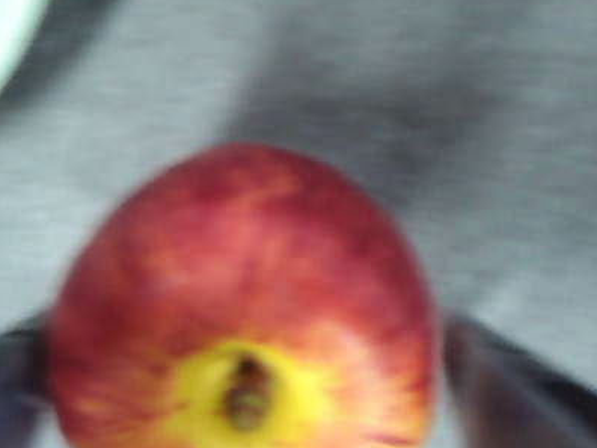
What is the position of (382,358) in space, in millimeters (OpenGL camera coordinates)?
(12, -20, -103)

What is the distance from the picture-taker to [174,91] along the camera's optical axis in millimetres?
159

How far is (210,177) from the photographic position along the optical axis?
10.7cm

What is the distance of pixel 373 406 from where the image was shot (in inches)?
4.14

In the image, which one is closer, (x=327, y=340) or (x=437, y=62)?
(x=327, y=340)

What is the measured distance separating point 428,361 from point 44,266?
0.357 ft

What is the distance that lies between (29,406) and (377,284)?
63 millimetres

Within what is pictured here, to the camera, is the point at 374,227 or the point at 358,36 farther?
the point at 358,36

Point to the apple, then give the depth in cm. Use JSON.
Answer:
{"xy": [238, 260], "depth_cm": 10.0}

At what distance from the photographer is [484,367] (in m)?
0.12

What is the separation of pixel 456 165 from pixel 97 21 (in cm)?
9.0

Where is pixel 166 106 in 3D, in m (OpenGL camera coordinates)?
(-0.032, 0.028, -0.160)

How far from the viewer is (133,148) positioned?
0.16m

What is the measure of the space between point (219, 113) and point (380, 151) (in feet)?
0.13

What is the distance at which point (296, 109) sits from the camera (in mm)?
157

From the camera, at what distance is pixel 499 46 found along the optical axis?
0.491ft

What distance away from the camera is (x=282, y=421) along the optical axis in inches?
4.32

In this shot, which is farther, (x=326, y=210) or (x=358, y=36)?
(x=358, y=36)
